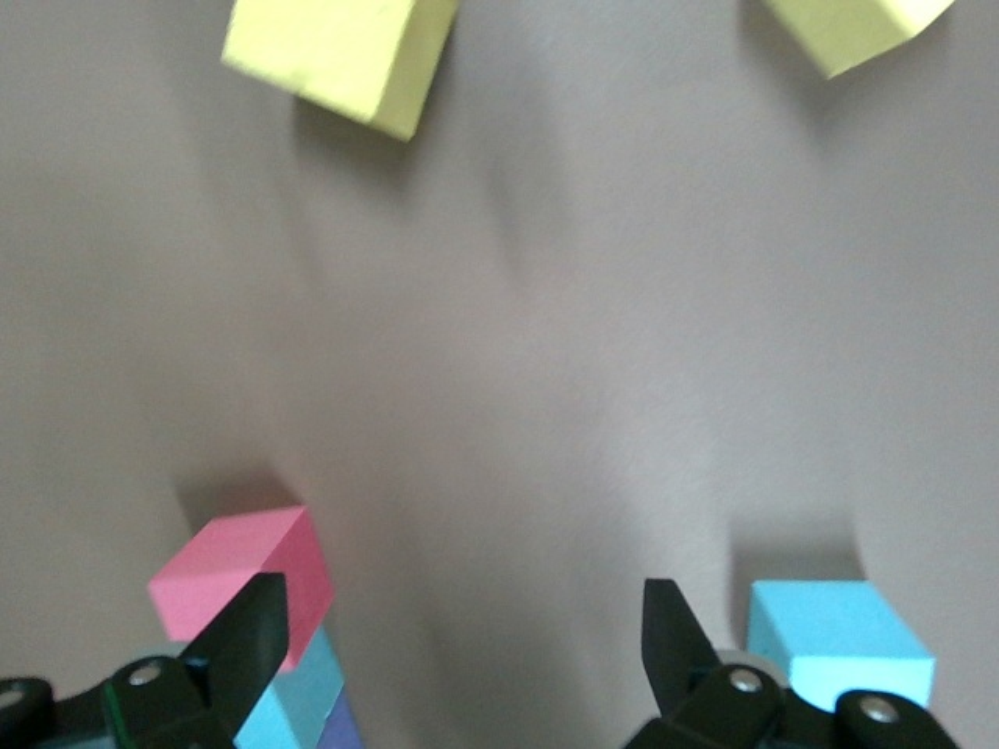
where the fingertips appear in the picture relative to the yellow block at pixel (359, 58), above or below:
below
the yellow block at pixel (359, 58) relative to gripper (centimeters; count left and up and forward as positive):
(4.0, 17.1, 6.2)
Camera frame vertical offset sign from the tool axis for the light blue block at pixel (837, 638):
down
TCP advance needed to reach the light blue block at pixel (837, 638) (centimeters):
11.2
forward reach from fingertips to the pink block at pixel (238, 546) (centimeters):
14.1
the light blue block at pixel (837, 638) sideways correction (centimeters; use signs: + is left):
-16.6
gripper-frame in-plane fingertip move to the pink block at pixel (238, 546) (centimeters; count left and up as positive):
(12.6, -3.5)
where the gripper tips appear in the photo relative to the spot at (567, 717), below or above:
above
